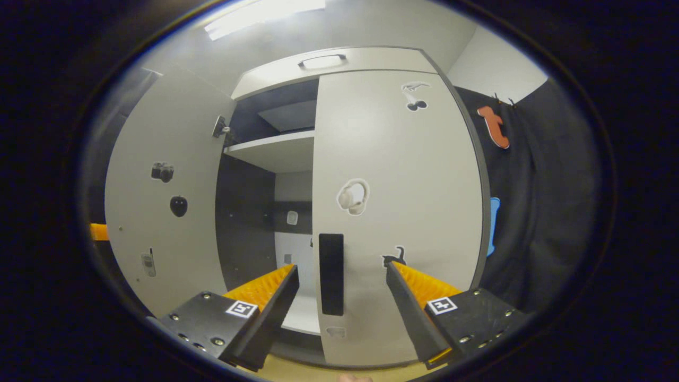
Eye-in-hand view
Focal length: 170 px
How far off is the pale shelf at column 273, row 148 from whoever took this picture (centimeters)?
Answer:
33.4
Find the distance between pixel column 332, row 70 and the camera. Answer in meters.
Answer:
0.264
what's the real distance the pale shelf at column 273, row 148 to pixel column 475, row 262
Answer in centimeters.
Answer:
44.7
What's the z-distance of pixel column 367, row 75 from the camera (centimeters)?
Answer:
24.8
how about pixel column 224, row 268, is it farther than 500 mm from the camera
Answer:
no
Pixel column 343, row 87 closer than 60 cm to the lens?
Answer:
yes
